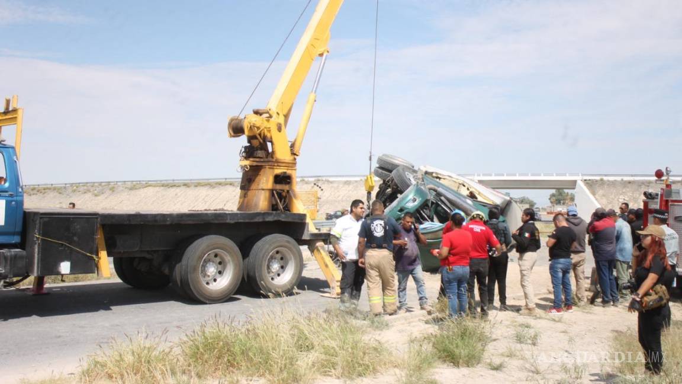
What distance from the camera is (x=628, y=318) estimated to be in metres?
9.80

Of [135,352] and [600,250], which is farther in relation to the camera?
[600,250]

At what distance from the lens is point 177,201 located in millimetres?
77875

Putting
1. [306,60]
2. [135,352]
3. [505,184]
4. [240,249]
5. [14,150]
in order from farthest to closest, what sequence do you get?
[505,184]
[306,60]
[240,249]
[14,150]
[135,352]

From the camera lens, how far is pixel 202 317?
953 cm

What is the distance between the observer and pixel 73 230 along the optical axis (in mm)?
9047

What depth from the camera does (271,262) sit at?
1162 cm

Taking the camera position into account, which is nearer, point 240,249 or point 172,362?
point 172,362

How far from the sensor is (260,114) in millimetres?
12750

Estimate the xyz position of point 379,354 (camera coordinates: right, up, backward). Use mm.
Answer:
(398, -1688, -6551)

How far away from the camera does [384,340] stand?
759cm

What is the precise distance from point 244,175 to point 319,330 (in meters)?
6.76

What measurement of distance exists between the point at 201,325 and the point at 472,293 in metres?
4.03

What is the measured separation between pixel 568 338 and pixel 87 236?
683 centimetres

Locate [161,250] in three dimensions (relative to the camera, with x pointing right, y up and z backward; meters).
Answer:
(-3.06, -1.01, -10.73)

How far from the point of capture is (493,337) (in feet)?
26.1

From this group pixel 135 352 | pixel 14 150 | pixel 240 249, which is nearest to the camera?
pixel 135 352

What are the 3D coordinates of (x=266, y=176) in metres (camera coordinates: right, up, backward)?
(-1.48, 0.31, -12.54)

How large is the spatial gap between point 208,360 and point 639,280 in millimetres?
4324

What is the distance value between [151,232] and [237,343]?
4517mm

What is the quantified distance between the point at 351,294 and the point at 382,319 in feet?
4.28

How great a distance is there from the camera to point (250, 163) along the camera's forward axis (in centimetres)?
1260

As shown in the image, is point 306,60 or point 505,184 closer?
point 306,60
